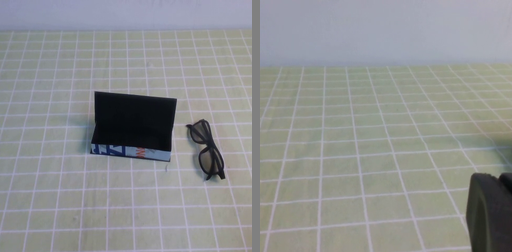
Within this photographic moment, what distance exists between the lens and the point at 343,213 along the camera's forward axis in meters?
0.340

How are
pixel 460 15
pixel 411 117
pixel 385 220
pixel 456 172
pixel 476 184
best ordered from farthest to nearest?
pixel 460 15 → pixel 411 117 → pixel 456 172 → pixel 385 220 → pixel 476 184

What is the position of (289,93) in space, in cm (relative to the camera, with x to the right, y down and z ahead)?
(-18.8, -6.4, 61.2)

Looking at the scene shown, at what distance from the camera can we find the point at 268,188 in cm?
37.3

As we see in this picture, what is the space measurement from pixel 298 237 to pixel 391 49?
1.725 feet

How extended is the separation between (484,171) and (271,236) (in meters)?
0.265

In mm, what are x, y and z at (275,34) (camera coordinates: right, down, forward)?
(-237, -198, 683)

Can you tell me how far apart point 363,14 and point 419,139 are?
13.74 inches

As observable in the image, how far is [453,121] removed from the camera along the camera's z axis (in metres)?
0.532

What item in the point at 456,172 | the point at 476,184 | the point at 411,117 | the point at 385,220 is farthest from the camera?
the point at 411,117

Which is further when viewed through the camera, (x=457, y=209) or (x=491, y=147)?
(x=491, y=147)

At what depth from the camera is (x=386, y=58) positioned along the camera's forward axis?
0.750 meters

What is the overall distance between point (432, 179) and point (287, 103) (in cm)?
31.8

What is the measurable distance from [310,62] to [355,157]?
374 mm

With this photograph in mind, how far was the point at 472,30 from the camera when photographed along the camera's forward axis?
74.3 cm

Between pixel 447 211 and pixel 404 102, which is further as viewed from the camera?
pixel 404 102

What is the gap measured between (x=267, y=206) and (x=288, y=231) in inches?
1.83

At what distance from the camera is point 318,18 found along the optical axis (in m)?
0.679

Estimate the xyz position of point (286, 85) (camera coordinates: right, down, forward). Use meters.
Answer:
(-0.203, -0.082, 0.643)

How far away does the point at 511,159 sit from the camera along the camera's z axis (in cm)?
43.3

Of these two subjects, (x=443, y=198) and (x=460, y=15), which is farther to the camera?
(x=460, y=15)

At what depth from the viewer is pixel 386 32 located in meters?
0.717

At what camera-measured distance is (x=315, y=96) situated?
0.602 metres
